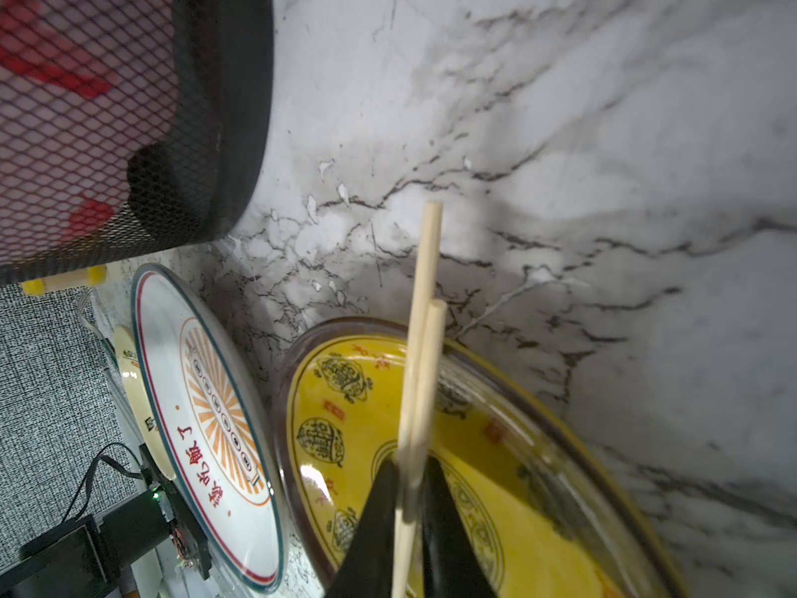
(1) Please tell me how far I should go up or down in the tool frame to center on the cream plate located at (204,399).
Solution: 89mm down.
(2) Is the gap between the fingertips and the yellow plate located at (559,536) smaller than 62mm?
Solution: Yep.
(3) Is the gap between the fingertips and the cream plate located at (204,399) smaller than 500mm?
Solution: Yep.
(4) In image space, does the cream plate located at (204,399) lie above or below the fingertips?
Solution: Above.
